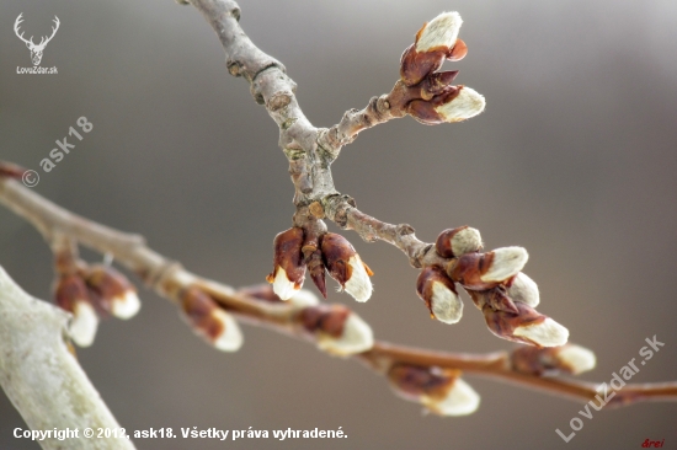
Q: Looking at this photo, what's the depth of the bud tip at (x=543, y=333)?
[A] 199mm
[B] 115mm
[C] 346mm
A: B
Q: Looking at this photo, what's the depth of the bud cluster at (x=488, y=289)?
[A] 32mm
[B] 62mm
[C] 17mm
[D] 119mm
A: D
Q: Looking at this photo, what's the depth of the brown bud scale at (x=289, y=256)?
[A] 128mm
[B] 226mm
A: A
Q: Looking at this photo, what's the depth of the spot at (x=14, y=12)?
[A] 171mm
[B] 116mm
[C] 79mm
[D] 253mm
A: D
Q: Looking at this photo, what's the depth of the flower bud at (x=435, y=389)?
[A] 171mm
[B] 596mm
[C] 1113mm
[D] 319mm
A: A
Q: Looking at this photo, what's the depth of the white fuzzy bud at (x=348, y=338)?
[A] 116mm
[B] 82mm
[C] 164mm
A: C
